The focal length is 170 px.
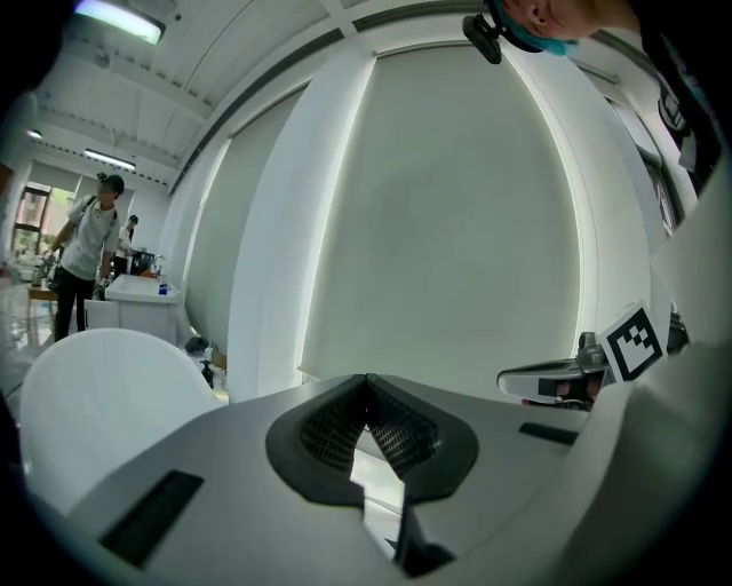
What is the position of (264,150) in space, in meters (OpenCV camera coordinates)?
(-0.680, -0.944, 0.859)

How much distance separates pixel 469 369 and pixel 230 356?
0.781 m

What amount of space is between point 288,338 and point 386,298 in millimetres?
359

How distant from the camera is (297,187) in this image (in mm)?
527

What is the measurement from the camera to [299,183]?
528 millimetres

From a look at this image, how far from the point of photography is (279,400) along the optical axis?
69mm

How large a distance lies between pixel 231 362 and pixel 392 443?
0.692 meters

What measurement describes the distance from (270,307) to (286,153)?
22.89 inches

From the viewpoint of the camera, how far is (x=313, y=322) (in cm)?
58.0

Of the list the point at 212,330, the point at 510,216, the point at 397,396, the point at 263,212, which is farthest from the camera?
the point at 212,330

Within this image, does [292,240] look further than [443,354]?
Yes

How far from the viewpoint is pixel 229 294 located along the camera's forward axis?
84.1cm

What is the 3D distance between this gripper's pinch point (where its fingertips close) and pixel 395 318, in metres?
0.380

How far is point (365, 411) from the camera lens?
0.318 ft

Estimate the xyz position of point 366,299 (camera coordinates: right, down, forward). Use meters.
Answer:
(-0.001, 0.022, 0.518)

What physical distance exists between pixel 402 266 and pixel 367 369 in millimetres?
322

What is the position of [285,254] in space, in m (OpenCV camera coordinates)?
(-0.264, -0.121, 0.521)

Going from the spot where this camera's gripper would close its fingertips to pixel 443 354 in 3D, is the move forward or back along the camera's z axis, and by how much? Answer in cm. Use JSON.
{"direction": "forward", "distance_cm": 31.7}

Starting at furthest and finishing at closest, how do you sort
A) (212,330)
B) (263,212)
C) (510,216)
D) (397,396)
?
(212,330), (263,212), (510,216), (397,396)

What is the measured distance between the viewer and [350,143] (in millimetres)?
613

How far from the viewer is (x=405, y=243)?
49.2 cm

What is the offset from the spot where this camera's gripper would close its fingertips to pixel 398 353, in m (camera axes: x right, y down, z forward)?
(0.081, 0.119, 0.358)

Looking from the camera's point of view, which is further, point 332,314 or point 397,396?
point 332,314

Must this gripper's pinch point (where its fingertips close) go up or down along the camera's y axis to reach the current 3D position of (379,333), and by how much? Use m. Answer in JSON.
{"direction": "down", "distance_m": 0.068}

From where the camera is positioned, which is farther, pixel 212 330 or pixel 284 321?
pixel 212 330

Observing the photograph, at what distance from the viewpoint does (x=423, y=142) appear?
50.4cm

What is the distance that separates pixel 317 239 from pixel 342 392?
0.596 metres
